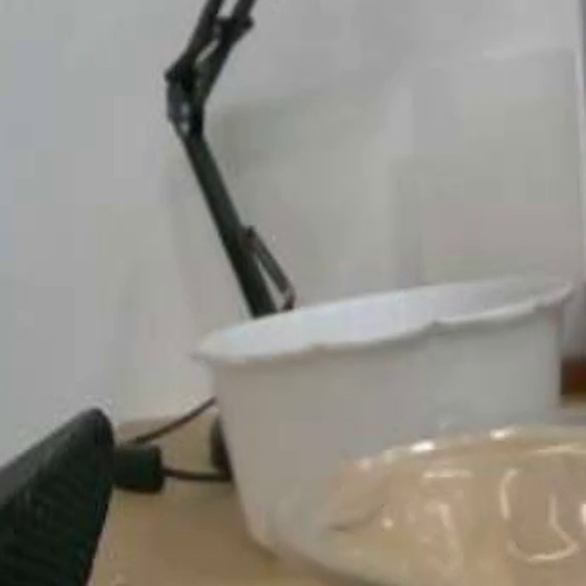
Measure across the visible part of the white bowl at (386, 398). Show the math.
Real size ≈ 18.4 cm
Edges: (227, 446), (562, 346)
Apparent size = √((562 - 227)² + (446 - 346)²) = 350 px
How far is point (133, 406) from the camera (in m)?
0.868
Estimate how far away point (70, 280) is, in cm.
86.4
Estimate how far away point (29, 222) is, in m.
0.864
